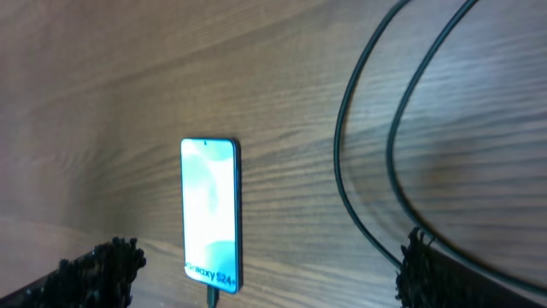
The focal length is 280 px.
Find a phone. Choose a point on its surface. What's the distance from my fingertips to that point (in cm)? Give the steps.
Where the fingertips would meet: pixel (270, 254), depth ≈ 9.5 cm
Phone: pixel (209, 155), depth ≈ 28.1 cm
Ahead = object depth - fingertip depth = 28.1 - 9.5 = 18.6 cm
Right of the fingertips ≈ -6.2 cm
Down from the fingertips ≈ -3.2 cm
Straight-line distance = sqrt(ahead^2 + right^2 + down^2) = sqrt(18.6^2 + (-6.2)^2 + (-3.2)^2) = 19.9 cm
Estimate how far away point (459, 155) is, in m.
0.186
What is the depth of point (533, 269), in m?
0.172
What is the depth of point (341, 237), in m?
0.231
